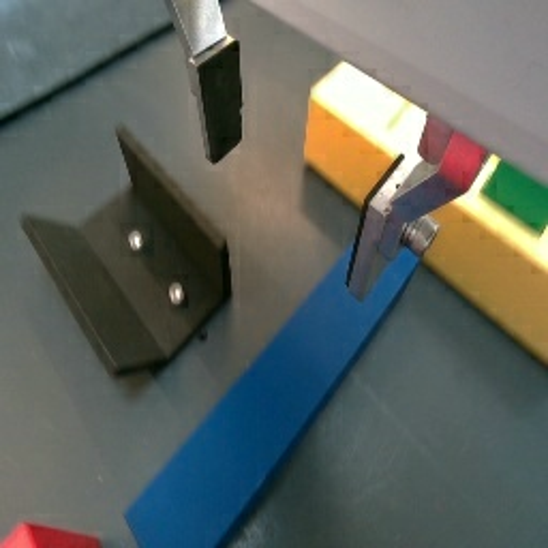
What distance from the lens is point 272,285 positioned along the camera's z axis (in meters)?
0.25

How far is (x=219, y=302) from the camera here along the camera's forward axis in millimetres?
234

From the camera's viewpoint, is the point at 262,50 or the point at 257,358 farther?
the point at 262,50

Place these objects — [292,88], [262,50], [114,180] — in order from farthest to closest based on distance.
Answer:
[262,50], [292,88], [114,180]

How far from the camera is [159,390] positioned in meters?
0.21

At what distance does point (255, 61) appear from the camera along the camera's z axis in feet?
1.22

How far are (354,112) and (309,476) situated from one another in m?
0.19

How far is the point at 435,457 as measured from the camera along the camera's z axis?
19.7cm

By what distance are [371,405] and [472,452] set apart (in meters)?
0.06

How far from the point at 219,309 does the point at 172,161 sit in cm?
12.6

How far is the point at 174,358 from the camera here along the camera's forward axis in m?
0.22

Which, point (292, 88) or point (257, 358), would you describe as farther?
point (292, 88)

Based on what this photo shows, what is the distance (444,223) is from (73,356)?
25.9 cm

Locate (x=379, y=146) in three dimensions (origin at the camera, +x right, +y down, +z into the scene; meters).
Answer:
(0.079, -0.068, 0.235)

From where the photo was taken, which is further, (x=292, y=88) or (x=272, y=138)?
(x=292, y=88)

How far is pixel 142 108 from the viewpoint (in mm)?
335

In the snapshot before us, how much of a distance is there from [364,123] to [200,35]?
142 millimetres

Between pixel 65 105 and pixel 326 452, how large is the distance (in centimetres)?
34.7

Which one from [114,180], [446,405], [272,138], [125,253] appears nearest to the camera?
[446,405]

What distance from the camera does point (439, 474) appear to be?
0.19 m

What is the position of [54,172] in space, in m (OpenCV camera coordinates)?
(-0.190, -0.068, 0.295)

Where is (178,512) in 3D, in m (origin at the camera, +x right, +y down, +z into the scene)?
(-0.041, 0.082, 0.152)

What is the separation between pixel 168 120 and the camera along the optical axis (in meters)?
0.33
